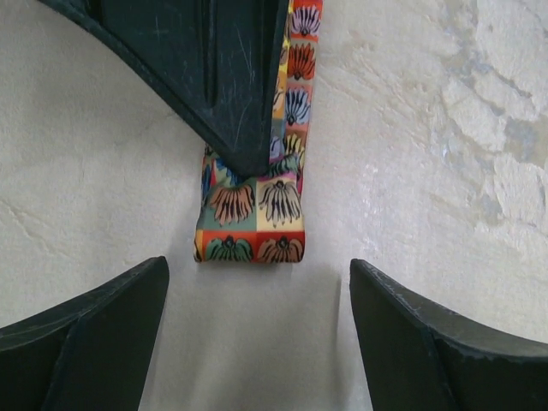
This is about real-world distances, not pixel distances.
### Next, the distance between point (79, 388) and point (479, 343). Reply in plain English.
I'd say 8.4 cm.

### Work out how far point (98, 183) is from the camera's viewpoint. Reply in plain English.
Around 15.9 cm.

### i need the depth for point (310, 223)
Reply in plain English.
Estimated at 16.8 cm.

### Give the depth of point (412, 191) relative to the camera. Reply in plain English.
Close to 17.9 cm.

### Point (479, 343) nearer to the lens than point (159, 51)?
yep

